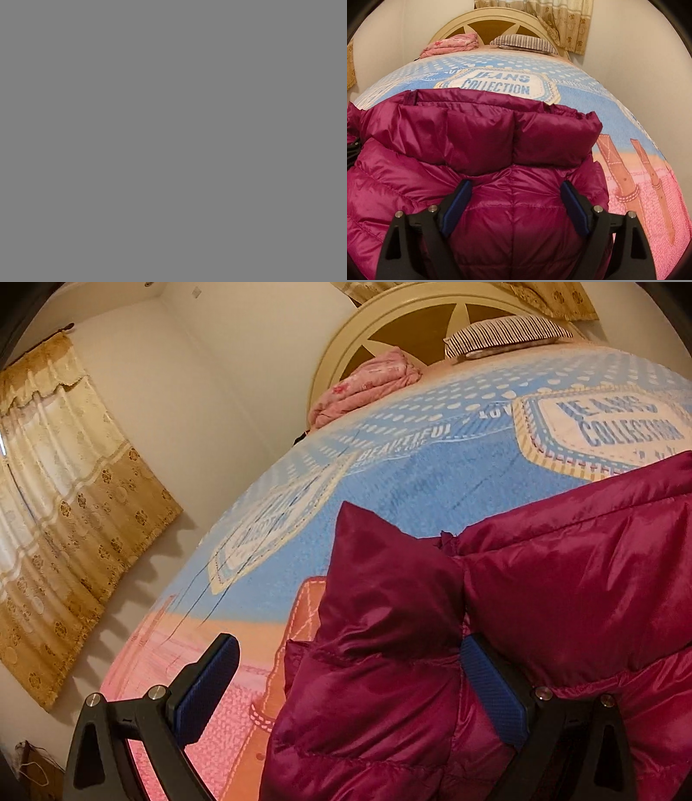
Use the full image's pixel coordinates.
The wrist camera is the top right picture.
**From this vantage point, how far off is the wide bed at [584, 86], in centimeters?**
43.6 centimeters

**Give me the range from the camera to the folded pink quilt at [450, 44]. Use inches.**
32.5 inches

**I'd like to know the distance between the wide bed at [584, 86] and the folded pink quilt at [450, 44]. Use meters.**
1.187 meters

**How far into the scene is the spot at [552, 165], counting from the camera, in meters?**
0.135 meters

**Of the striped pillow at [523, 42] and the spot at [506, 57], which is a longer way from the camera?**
The striped pillow at [523, 42]

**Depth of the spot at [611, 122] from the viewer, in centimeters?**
26.9 centimeters

